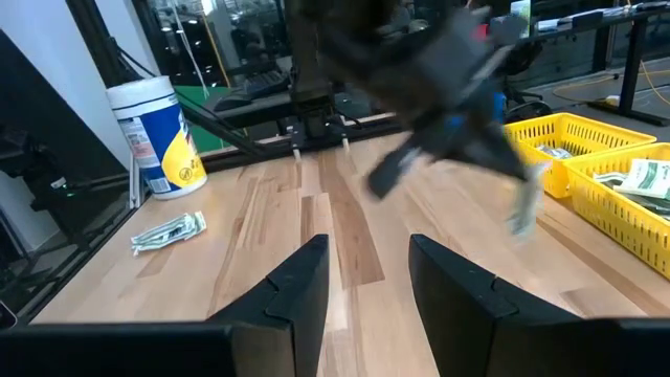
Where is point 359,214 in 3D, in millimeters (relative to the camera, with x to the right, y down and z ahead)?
(22, 33, 466)

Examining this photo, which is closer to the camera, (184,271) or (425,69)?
(425,69)

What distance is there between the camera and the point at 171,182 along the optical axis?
24.66 inches

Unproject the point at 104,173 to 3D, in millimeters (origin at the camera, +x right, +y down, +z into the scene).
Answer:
(-584, -41, 818)

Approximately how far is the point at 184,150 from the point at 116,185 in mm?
229

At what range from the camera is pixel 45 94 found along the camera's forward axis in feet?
3.12

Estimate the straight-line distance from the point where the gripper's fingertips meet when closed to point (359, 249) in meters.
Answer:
0.29

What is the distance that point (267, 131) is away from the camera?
3.330 feet

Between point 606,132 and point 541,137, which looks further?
point 541,137

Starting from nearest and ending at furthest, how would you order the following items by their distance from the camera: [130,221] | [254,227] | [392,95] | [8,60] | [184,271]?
[392,95]
[184,271]
[254,227]
[130,221]
[8,60]

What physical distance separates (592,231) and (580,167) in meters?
0.07

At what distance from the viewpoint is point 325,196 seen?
1.750 ft

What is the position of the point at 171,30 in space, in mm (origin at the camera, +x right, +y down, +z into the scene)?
(-1474, -1359, 2868)

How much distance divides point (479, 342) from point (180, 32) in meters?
3.44

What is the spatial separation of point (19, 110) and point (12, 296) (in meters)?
0.70

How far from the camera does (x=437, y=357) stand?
8.4 cm

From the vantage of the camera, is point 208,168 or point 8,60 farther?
point 8,60

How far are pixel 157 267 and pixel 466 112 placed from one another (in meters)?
0.41

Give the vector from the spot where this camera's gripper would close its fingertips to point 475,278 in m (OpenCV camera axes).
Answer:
(0.018, 0.001, -0.035)

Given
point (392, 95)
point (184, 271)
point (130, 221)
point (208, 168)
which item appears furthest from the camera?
point (208, 168)

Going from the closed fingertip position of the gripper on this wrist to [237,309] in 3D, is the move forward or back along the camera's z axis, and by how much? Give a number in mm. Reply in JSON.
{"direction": "back", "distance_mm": 48}

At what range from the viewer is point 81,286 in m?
0.43

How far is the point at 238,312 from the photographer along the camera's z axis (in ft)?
0.20

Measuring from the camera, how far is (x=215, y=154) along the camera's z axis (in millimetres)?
797

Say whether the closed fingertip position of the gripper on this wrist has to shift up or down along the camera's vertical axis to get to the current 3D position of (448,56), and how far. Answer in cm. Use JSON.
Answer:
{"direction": "up", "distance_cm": 10.4}

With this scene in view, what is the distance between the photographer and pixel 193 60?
9.720 ft

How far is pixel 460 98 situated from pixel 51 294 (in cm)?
52.9
